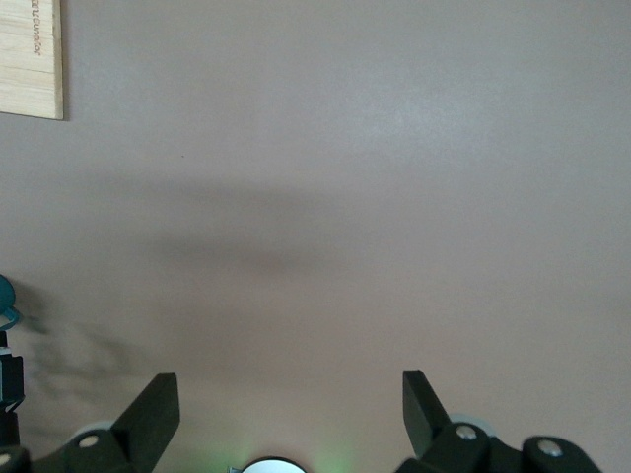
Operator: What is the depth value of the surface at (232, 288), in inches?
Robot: 24 inches
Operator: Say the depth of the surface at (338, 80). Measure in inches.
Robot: 21 inches
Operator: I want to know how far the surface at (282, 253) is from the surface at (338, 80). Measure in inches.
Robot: 11 inches
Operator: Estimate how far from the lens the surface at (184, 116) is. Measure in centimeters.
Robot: 56 centimeters
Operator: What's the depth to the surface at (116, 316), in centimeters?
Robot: 64 centimeters
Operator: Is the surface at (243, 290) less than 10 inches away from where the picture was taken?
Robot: no
